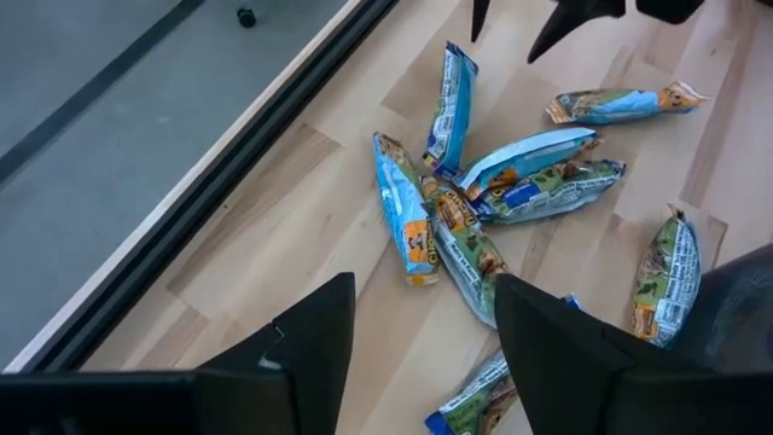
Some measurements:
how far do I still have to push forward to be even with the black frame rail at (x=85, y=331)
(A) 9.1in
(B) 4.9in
B

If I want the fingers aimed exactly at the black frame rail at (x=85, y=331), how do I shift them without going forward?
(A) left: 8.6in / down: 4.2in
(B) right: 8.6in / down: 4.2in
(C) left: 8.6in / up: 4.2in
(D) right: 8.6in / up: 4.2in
A

